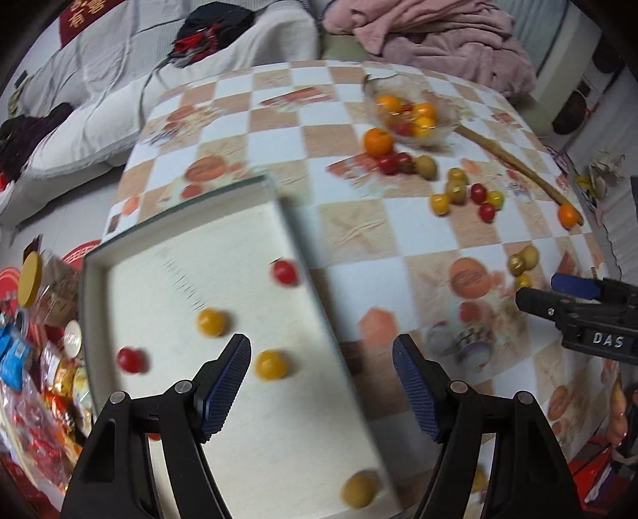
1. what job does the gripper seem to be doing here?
probably moving small fruits to or from the tray
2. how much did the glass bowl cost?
can't tell from a photo
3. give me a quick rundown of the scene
A table with a checked, food-print cover holds a large white tray with a few small red, yellow and brownish round fruits in it. More of these fruits lie loose on the table beside a clear bowl and a wooden utensil, with black gripper jaws in the foreground. A cloth-covered sofa is behind, and packaged food and jars sit at the left.
4. Range to the tray located at 246,259?
7.8 in
5. Find the depth of pixel 300,318.
7.2 in
6. Roughly how far is the tray located at 246,259 from pixel 260,246 in the actual scene?
0.7 in
